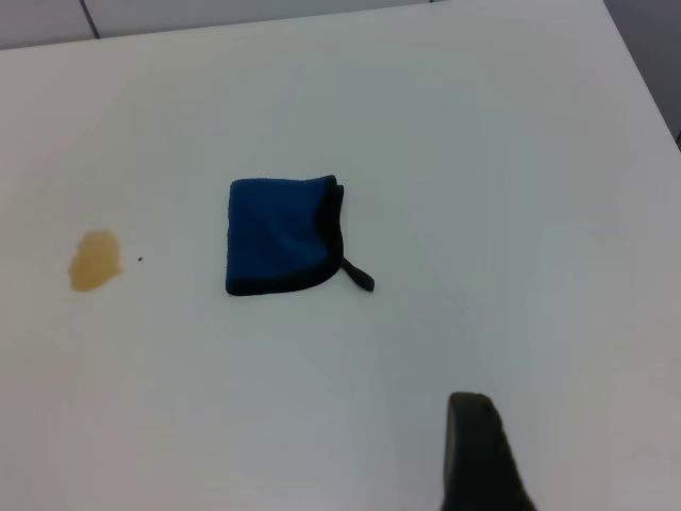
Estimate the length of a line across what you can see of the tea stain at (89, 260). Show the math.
True size ~ 4.3 cm
Edge pixels: (72, 262), (118, 258)
Size in pixels = sqrt((118 - 72)**2 + (262 - 258)**2) = 46 px
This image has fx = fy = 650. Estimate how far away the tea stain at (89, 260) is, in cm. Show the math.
Depth = focal length * true size / size in pixels = 650 * 4.3 / 46 = 60.8 cm
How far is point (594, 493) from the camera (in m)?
0.456
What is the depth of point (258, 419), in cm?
50.5
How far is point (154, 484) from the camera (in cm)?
48.2
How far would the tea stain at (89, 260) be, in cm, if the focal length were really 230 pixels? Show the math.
Depth = focal length * true size / size in pixels = 230 * 4.3 / 46 = 21.5 cm
